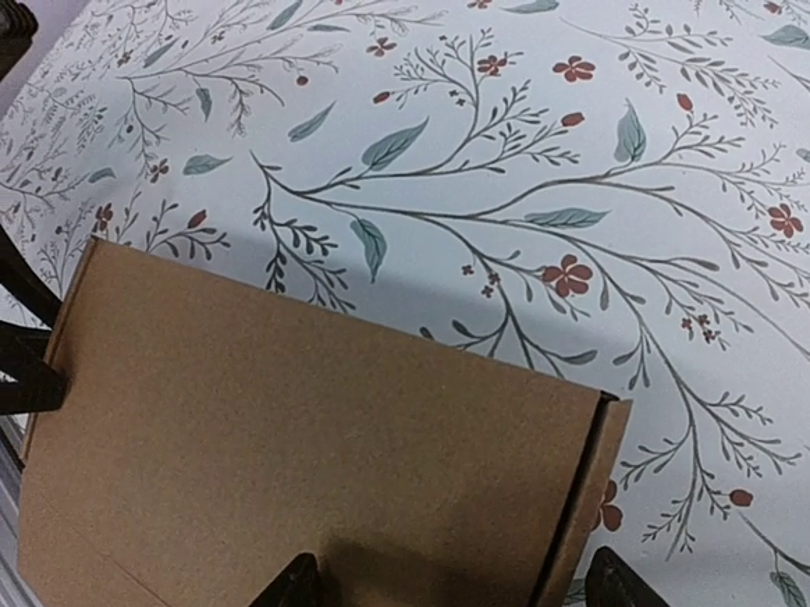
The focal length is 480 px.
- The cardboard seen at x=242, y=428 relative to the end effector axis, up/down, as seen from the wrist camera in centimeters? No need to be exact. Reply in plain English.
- To bring the jaws onto the cardboard vertically in the wrist view, the gripper should travel 2 centimetres up.
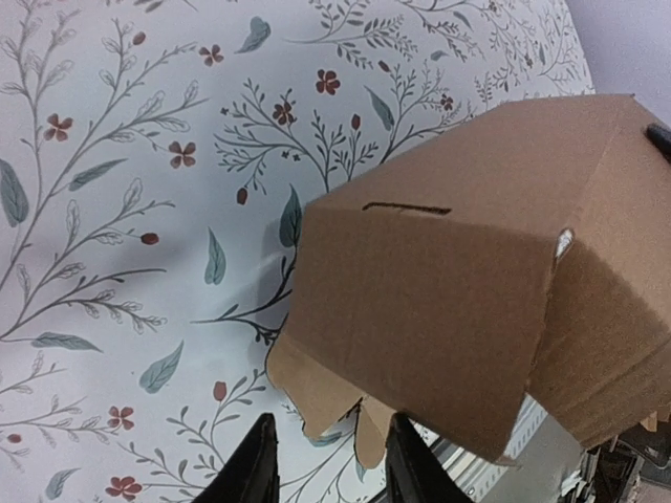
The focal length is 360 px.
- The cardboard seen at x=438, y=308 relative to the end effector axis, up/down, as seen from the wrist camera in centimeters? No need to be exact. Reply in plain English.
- To bring the jaws onto the cardboard seen at x=438, y=308 vertically in the wrist view, the gripper should travel 4 centimetres up.
